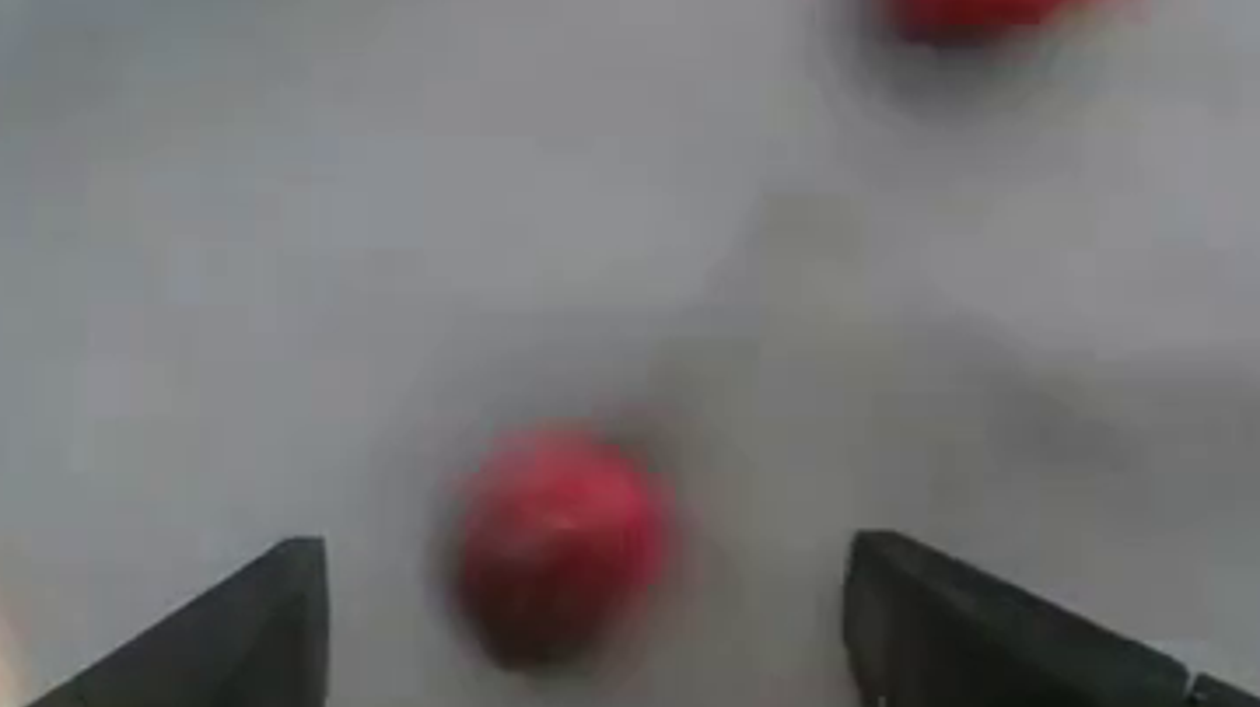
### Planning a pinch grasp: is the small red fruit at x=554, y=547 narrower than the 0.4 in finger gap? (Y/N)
N

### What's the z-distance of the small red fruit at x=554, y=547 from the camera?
The depth is 11.1 cm.

